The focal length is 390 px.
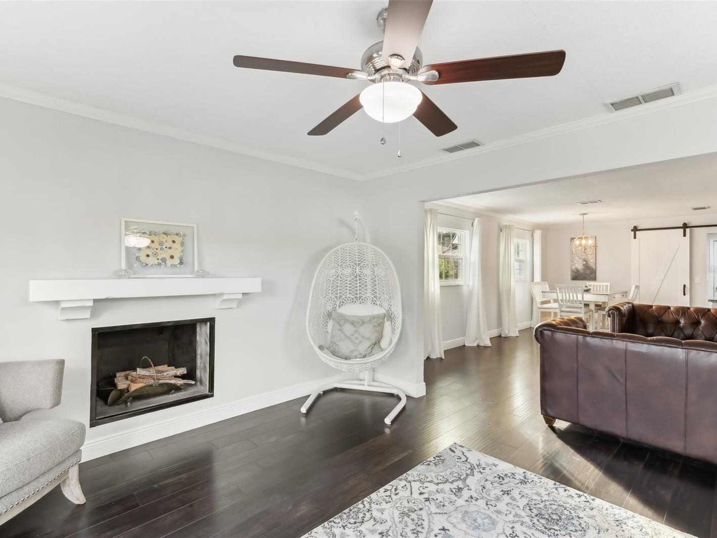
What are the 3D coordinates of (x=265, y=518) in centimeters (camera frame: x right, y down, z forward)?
(-48, 127, 200)

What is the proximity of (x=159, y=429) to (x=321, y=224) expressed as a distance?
2.30m

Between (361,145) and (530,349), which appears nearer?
(361,145)

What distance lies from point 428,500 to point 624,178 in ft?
13.9

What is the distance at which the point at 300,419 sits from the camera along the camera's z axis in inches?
129

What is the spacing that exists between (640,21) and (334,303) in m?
3.04

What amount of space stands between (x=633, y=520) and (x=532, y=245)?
7250 millimetres

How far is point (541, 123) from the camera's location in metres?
2.83

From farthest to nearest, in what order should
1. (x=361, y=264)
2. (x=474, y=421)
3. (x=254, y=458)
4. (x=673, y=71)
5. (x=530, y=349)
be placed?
(x=530, y=349), (x=361, y=264), (x=474, y=421), (x=254, y=458), (x=673, y=71)

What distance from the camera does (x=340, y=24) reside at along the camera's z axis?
5.62 feet

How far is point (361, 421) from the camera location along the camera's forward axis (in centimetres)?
327

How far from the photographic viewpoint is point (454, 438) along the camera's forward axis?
2.97 metres

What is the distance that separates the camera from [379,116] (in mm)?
1642

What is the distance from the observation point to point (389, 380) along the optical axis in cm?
419

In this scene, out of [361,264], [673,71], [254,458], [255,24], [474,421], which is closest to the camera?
[255,24]

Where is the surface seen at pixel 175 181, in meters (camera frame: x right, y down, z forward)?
(-1.41, -0.68, 3.01)

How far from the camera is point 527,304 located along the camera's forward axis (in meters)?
8.48

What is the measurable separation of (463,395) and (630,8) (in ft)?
10.8

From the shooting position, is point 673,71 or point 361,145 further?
point 361,145

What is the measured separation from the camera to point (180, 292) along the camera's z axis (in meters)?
2.87

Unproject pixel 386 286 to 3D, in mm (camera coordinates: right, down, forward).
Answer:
(283, 178, 4025)

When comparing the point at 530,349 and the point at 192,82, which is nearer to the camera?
the point at 192,82

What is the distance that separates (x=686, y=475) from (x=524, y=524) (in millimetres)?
1296
